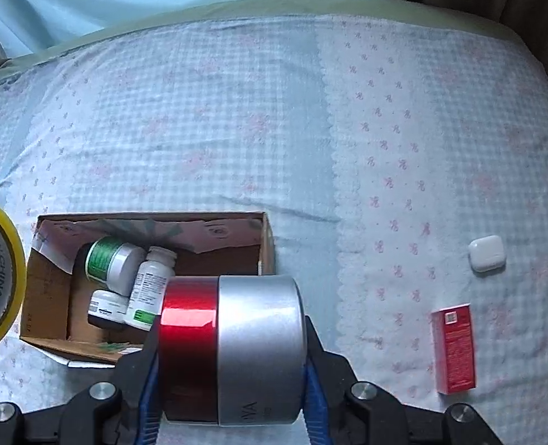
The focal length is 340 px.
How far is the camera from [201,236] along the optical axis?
0.396m

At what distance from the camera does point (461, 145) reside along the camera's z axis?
0.456m

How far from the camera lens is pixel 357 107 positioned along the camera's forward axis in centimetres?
49.3

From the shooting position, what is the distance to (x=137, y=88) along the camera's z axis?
1.828ft

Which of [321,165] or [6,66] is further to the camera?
[6,66]

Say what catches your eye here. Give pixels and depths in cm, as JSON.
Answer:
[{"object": "box", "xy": [265, 243], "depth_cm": 33.8}]

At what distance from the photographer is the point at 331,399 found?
0.069 metres

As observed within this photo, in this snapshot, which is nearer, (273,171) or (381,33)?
(273,171)

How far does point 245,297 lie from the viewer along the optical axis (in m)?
0.089

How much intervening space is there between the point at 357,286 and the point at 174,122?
37.0cm

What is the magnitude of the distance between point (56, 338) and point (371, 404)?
18.14 inches

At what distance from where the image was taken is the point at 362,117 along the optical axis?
1.595 ft

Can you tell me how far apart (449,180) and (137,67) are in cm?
58.0

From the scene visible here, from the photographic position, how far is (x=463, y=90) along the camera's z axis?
1.602ft

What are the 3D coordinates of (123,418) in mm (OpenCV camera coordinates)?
(-34, 45, 64)

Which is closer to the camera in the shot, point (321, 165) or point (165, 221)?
point (165, 221)

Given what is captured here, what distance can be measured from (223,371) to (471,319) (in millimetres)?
411

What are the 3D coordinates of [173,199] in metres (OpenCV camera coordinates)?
(-0.142, -0.034, 0.470)
